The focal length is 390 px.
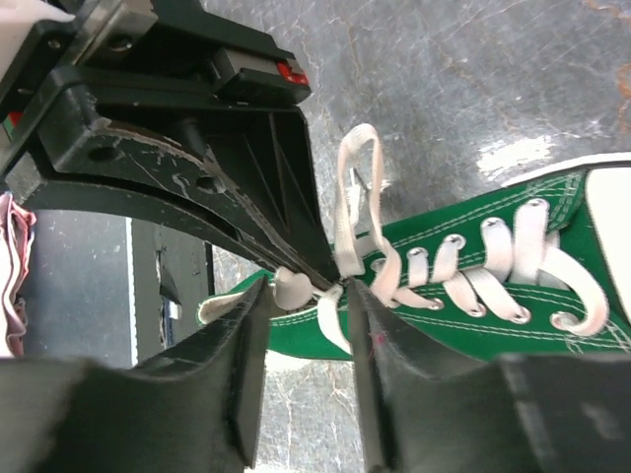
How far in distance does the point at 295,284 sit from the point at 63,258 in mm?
471

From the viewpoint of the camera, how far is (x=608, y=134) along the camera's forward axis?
181 millimetres

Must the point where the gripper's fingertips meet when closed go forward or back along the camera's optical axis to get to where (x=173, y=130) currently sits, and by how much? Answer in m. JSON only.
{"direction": "back", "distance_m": 0.033}

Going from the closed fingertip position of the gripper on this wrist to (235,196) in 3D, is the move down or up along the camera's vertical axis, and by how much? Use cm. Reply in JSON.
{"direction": "up", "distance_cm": 3.4}

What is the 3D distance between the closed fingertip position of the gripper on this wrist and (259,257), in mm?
24

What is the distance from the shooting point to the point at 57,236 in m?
0.516

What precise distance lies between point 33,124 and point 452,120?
203mm

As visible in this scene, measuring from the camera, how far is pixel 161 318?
14.62 inches

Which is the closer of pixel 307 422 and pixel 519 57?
pixel 519 57

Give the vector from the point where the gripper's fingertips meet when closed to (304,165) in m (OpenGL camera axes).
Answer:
(-0.002, 0.053, -0.023)

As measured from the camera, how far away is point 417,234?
7.26 inches

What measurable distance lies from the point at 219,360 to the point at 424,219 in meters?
0.137

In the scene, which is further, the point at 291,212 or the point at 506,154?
the point at 506,154

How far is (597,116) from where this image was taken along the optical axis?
18.4cm

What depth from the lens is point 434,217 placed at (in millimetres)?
186

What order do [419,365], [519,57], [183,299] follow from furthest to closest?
[183,299], [519,57], [419,365]

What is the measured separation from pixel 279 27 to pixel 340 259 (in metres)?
0.229

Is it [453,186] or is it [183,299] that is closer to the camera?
[453,186]

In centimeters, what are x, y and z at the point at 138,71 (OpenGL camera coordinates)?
(-5.2, 4.9, -11.3)

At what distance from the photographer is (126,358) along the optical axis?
1.325ft

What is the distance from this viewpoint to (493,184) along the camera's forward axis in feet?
0.689

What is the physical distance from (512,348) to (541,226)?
2.26 inches

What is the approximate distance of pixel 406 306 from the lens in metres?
0.185

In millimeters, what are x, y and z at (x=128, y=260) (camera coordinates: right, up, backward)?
(-199, -25, -411)

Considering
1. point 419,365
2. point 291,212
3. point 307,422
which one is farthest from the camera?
point 307,422

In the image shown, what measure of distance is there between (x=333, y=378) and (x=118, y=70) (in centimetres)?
22.4

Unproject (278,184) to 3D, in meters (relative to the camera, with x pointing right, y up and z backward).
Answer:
(-0.014, 0.021, -0.155)
